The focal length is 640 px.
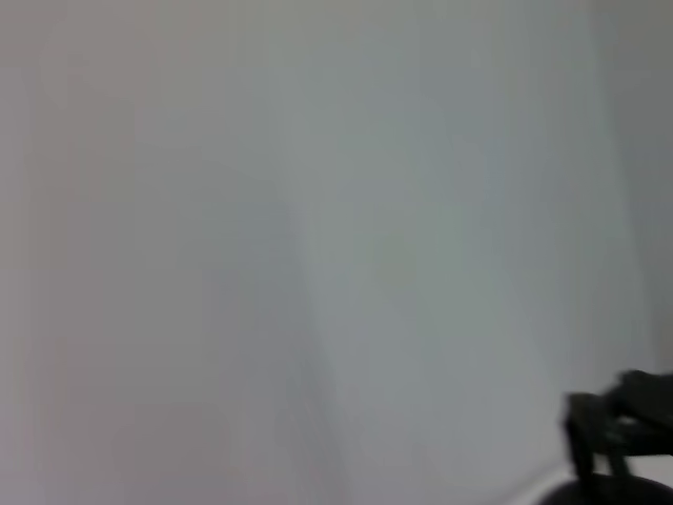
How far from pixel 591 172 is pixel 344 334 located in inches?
22.31

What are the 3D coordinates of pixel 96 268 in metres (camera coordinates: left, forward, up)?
(0.169, 0.469, -0.010)

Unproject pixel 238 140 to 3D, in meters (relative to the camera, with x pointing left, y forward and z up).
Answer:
(0.080, 0.562, 0.101)

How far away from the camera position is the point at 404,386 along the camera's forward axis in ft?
2.20

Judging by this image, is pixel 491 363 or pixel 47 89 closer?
pixel 47 89

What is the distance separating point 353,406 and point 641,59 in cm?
72.9

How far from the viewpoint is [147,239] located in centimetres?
49.7

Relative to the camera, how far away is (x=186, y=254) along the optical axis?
20.38 inches

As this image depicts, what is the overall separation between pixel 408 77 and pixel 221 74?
250mm

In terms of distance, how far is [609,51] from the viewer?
3.320 ft

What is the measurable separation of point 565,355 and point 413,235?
33.4 centimetres

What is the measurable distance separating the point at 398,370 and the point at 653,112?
628 millimetres

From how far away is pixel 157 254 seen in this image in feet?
1.64

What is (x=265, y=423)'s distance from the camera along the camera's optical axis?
55.1cm

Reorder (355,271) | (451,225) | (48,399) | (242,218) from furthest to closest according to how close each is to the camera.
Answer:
(451,225) > (355,271) > (242,218) > (48,399)

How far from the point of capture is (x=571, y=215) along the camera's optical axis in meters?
0.93

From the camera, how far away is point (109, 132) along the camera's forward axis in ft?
1.59

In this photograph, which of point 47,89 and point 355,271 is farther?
point 355,271

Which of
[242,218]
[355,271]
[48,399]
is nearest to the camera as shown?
[48,399]

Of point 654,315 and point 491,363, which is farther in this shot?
point 654,315

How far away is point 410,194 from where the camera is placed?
27.86 inches

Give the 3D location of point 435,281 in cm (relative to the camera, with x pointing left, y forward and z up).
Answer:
(-12.0, 72.1, -2.9)

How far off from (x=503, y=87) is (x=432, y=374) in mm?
395
